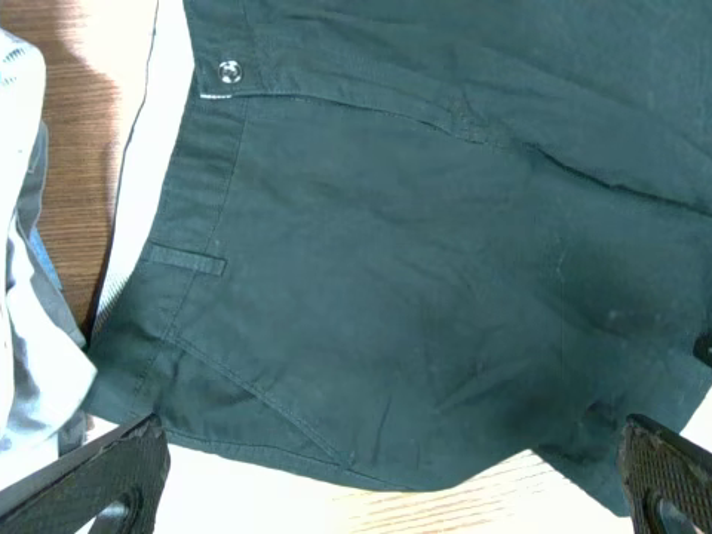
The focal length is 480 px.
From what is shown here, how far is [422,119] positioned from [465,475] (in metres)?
0.27

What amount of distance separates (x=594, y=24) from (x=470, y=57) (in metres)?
0.11

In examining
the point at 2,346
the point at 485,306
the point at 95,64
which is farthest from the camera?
the point at 485,306

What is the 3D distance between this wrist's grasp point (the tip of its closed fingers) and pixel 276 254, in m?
0.25

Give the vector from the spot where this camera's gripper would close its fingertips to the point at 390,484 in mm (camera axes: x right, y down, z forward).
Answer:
(18, 124, 252)

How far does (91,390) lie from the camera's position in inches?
12.30

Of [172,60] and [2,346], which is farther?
[172,60]

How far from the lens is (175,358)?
321mm

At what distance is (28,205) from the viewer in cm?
26.7

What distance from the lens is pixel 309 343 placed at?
0.34 m

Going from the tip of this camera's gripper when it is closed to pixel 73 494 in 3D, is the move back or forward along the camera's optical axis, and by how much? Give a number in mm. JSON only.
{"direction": "back", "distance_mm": 23}

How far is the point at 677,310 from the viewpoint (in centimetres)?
38.3

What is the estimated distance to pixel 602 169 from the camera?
36.7 cm

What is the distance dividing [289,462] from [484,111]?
0.29m

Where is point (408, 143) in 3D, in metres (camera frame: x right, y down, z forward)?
(0.038, -0.088, 0.342)

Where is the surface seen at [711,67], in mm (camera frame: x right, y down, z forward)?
(301, -170, 381)

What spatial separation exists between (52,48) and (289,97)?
0.14 meters

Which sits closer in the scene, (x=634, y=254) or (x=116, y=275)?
(x=116, y=275)

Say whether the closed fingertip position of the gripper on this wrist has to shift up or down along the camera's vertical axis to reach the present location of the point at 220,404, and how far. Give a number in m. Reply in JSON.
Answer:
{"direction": "down", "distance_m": 0.057}

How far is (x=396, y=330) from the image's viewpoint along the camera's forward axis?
1.130ft

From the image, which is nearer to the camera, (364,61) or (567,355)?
(364,61)

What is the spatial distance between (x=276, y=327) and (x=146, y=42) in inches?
7.83

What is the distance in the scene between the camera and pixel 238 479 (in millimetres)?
330

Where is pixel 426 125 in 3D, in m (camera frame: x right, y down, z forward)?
(0.051, -0.102, 0.343)

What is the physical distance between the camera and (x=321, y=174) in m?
0.33

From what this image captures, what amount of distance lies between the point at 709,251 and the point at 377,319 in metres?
0.30

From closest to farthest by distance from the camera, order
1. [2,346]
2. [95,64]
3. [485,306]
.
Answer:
[2,346]
[95,64]
[485,306]
